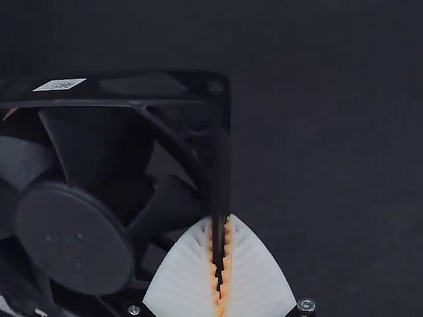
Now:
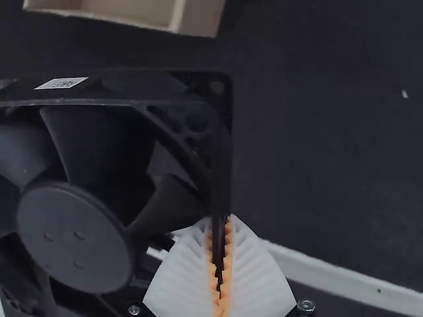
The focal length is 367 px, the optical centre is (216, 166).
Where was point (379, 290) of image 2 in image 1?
out of view
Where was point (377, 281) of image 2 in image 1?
out of view
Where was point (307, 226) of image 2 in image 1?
out of view
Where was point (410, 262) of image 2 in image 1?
out of view
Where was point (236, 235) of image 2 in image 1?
moved
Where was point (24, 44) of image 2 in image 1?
out of view
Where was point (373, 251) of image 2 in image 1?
out of view
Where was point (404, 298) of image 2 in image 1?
out of view
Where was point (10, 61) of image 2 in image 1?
out of view
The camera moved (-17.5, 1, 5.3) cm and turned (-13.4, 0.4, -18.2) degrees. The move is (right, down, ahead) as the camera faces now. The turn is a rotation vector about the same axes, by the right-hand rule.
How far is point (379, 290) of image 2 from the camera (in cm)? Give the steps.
Match in image 1: out of view, so can't triangulate
Estimated depth: about 33.6 cm
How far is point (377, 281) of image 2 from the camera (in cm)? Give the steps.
Match in image 1: out of view, so can't triangulate
Estimated depth: about 33.3 cm
